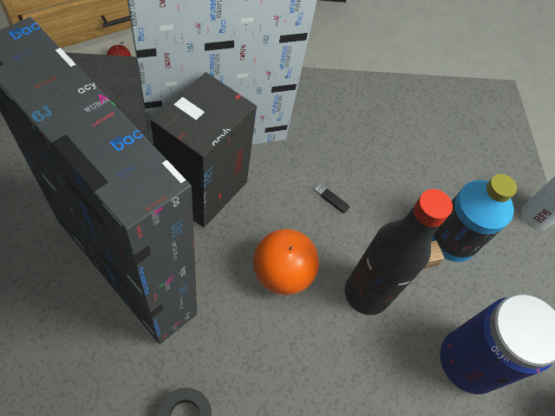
Pick the farther one: the bottle at (396, 255) or the spot at (289, 209).
[A] the bottle at (396, 255)
[B] the spot at (289, 209)
B
Estimate the distance from the camera to the plug at (332, 198).
[A] 28.7 in
[B] 57.5 in
A
What's the camera's distance to the jar at (500, 345)?
[A] 20.5 in
[B] 13.0 in
A
Which sits in front relative to the camera, the box at (101, 178) or the spot at (205, 37)?
[A] the spot at (205, 37)
[B] the box at (101, 178)
B
how far away is the spot at (458, 224) from the camera in this shot
[A] 25.7 in
[B] 39.5 in
[C] 16.7 in
A
Determine whether the spot at (196, 185) is positioned at a distance of less than 40 in from the camera.
[A] No
[B] Yes
B
